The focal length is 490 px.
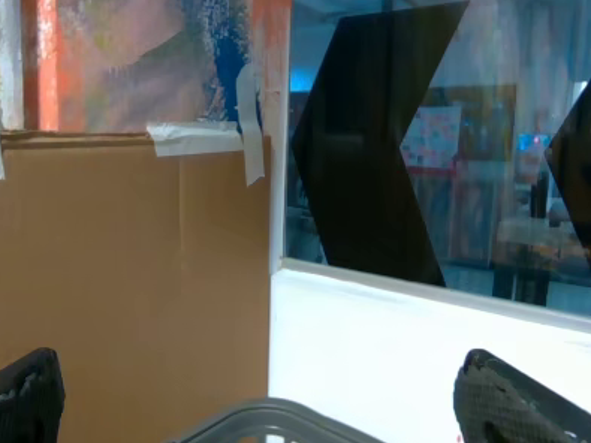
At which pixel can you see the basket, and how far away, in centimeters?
(283,436), 60.8 centimeters

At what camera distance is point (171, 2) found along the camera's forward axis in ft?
2.08

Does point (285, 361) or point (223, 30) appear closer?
point (223, 30)

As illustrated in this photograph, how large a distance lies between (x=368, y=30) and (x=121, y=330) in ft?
1.95

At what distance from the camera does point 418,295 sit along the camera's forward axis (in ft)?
2.60

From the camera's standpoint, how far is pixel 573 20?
2.108 feet

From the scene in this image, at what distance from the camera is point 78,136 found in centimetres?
54.1

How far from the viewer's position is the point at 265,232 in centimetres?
87.1

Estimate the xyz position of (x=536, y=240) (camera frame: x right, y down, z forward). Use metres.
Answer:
(0.332, 0.025, 0.700)

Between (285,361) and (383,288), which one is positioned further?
(285,361)

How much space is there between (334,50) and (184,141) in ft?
1.06

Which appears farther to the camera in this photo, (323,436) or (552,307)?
(552,307)

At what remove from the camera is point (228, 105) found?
75.0 cm

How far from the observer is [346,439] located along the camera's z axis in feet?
1.84

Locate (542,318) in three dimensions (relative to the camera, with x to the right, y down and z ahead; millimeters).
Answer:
(339, 133, 702)

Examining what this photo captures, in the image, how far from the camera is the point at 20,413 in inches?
3.21

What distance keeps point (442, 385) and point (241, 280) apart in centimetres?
35.2

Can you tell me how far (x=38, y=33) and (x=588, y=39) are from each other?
665mm
